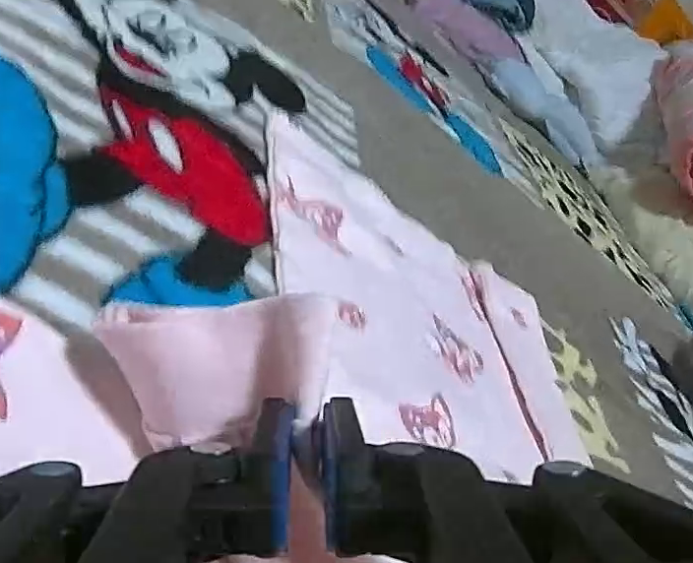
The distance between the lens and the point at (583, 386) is 474 mm.
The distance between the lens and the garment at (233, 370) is 172 mm.
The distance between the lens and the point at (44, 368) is 169 mm.
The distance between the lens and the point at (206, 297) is 242 mm.
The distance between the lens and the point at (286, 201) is 332 mm.
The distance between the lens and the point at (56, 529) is 78 mm.
